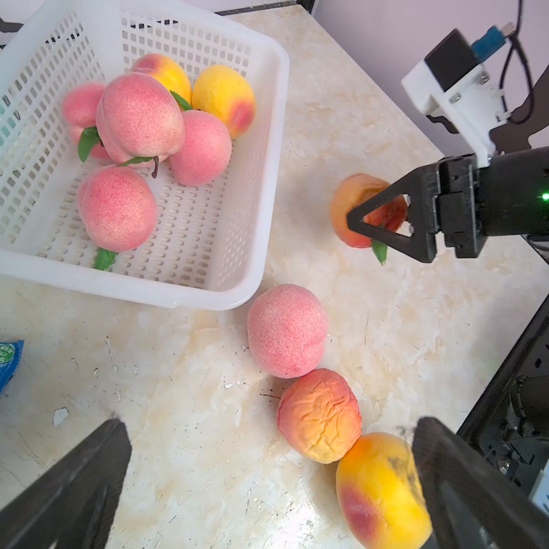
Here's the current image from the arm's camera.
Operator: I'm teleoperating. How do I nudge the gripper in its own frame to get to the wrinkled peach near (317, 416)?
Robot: In the gripper frame, the offset from the fingertips to the wrinkled peach near (317, 416) is 4.2 cm to the right, 13.5 cm down and 11.3 cm forward.
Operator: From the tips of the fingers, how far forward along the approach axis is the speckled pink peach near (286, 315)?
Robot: 16.0 cm in the pointing direction.
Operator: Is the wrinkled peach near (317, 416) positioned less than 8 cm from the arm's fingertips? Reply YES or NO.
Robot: NO
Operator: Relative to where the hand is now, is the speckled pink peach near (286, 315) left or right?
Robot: Right, no doubt.
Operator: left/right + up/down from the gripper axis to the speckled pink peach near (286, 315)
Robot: Move the gripper 1.8 cm to the right and 7.2 cm down.
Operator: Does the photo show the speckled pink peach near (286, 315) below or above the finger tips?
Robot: In the photo, the speckled pink peach near (286, 315) is above the finger tips.
